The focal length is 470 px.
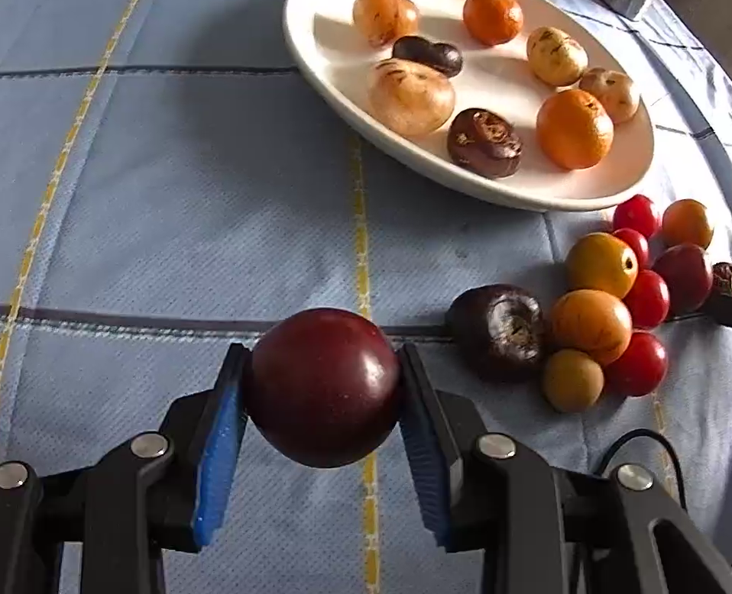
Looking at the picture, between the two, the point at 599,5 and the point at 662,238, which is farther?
the point at 599,5

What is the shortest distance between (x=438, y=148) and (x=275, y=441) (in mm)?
177

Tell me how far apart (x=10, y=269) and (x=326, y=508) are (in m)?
0.174

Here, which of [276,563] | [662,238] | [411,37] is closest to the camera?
[276,563]

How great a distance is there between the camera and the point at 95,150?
20.7 centimetres

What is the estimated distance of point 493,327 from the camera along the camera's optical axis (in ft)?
0.618

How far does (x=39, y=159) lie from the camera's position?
0.197 m

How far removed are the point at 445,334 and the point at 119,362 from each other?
0.452 feet

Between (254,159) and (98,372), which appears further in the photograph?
(254,159)

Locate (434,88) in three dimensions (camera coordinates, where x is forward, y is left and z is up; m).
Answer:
(0.213, -0.035, 0.101)

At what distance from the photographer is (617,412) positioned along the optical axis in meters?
0.205

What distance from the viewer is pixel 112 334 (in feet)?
0.568

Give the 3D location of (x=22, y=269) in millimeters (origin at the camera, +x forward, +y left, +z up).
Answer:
(173, 156, 8)

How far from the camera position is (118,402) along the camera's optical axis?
16.3 cm

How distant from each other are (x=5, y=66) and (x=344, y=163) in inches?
9.52

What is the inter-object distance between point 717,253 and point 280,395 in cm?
33.1

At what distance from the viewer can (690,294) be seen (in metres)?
0.219

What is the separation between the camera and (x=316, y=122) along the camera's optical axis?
0.799 feet

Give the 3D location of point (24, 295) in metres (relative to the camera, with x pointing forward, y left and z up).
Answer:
(0.168, 0.150, -0.004)

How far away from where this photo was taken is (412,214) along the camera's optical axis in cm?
22.9

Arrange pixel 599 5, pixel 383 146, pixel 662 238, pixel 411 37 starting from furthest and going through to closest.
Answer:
pixel 599 5 > pixel 662 238 > pixel 411 37 > pixel 383 146

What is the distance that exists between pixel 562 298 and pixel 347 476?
0.118 m
